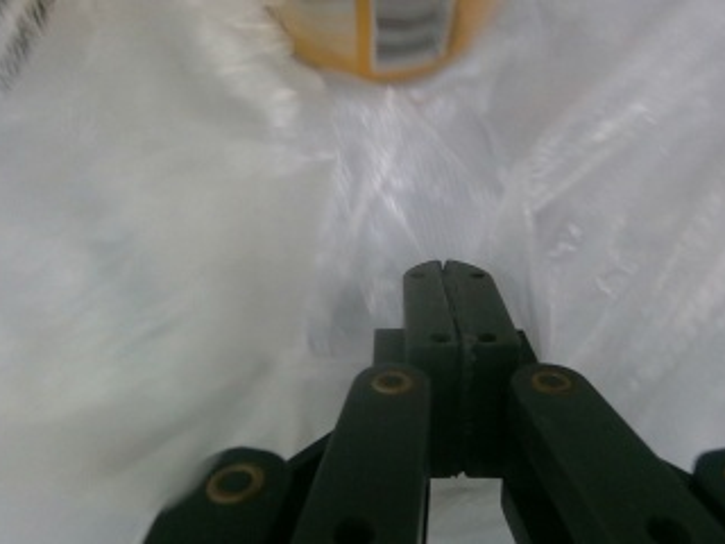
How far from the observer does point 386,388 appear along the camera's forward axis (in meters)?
0.069

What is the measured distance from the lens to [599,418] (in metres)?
0.061

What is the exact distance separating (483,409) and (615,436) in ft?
0.074

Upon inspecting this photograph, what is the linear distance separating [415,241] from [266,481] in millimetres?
81

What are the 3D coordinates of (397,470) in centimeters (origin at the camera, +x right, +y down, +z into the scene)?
(0.4, 2.2, 5.5)

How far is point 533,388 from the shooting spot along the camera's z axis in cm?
6.8

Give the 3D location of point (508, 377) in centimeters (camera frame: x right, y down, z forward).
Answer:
(2.3, 1.7, 7.7)

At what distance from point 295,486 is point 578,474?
33 mm

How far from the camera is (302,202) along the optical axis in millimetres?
130

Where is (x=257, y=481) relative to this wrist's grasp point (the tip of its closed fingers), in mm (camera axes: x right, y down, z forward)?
(-30, 17, -54)

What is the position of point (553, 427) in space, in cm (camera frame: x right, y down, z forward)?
(2.4, 1.9, 5.9)

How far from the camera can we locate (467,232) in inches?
5.05

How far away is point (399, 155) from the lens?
4.93 inches

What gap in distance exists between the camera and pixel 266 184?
130 millimetres

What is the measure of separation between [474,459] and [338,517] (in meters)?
0.035

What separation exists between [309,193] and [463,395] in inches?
2.86

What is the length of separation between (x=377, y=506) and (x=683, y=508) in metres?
0.031

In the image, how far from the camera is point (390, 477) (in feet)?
0.177

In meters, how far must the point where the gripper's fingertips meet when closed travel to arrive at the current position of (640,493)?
0.066

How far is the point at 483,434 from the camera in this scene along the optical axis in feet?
0.253
